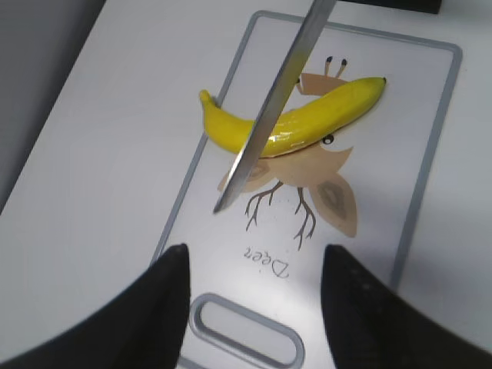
(1) Robot, how far forward along the tool axis is the banana from your fingertips? Use a full sentence.
Solution: The approach-axis offset between the TCP and the banana is 238 mm.
(2) Where does the banana sit laterally compared with the fingertips? Use a full sentence.
Solution: I need to move sideways to line up with the banana, and the move is 45 mm to the right.
